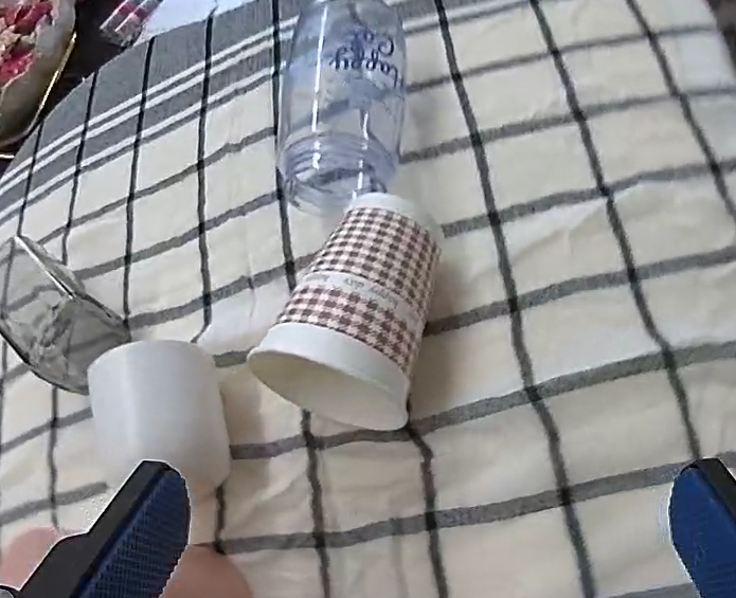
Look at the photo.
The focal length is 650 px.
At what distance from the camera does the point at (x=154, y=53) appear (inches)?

20.5 inches

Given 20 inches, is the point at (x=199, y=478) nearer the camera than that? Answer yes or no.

yes

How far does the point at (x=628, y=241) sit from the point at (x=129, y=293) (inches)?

11.9 inches

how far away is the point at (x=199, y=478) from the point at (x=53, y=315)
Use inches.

5.0 inches

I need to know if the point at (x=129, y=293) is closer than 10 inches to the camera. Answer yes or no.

no

